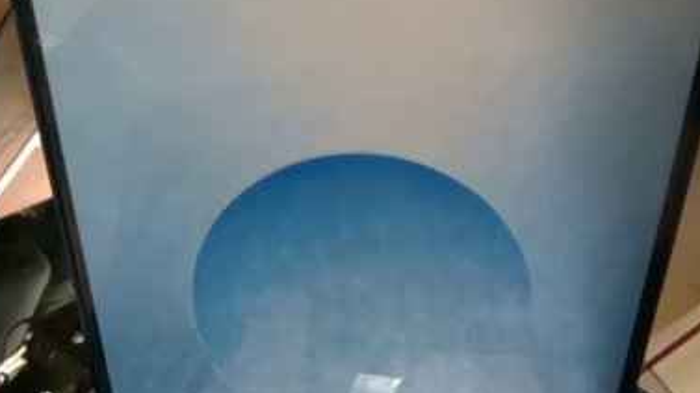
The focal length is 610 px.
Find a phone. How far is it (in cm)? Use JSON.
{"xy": [370, 78], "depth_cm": 7.0}
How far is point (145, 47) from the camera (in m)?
0.07
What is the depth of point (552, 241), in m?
0.08
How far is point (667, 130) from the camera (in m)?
0.07
